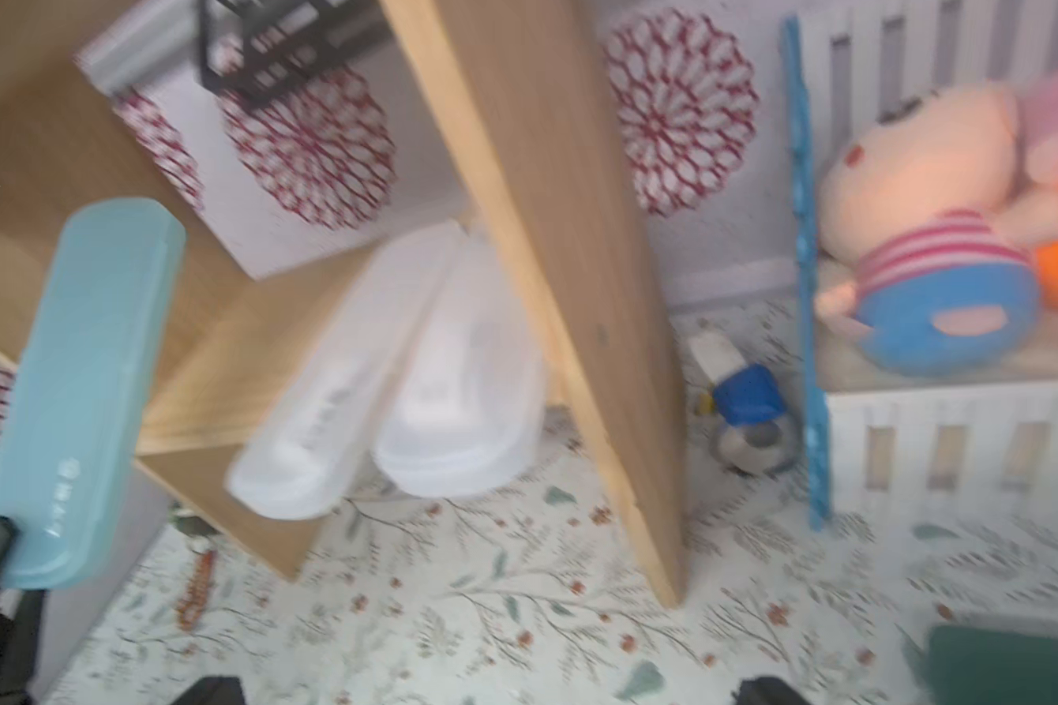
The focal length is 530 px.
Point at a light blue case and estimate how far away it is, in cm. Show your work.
Pixel: (61, 465)
Opposite edges: (28, 588), (130, 198)
Size in the image = sqrt((130 - 28)^2 + (588 - 198)^2) = 403 px
True size: about 21.7 cm
Depth = focal length * true size / size in the image = 530 * 21.7 / 403 = 28.5 cm
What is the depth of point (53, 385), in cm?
30.3
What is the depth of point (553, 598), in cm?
41.2
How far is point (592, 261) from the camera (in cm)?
25.2
